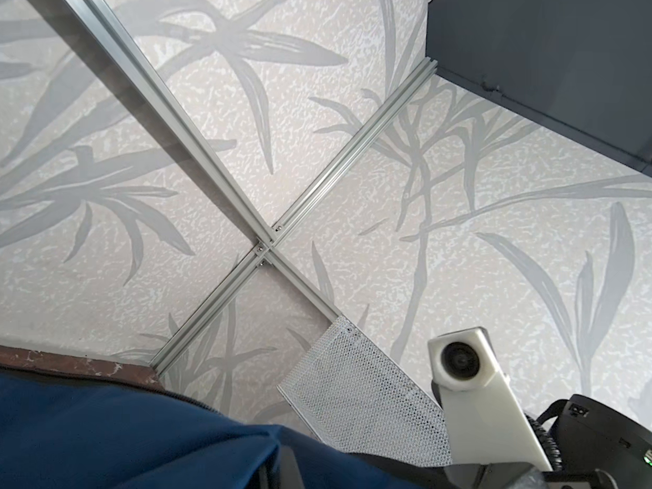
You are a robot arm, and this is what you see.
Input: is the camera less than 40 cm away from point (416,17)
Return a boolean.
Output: false
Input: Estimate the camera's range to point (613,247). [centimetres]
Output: Somewhere near 73.0 cm.
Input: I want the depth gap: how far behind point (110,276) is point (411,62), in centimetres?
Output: Roughly 34.1 cm.
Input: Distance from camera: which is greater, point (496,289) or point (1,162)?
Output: Looks like point (496,289).
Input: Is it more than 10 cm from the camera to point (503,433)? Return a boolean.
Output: true
